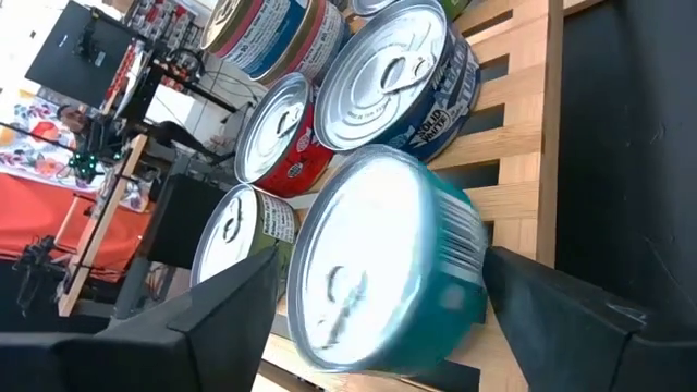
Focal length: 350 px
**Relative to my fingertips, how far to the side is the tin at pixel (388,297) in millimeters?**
1 millimeter to the right

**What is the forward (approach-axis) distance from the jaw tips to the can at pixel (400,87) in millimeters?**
Approximately 66 millimeters

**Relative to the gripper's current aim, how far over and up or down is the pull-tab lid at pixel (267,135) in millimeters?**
71 millimeters to the left and 12 millimeters up

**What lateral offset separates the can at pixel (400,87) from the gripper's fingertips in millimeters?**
11 millimeters to the right

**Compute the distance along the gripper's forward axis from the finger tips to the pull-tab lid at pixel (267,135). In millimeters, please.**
Approximately 155 millimeters

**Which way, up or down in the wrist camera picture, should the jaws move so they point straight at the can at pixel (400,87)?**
Up

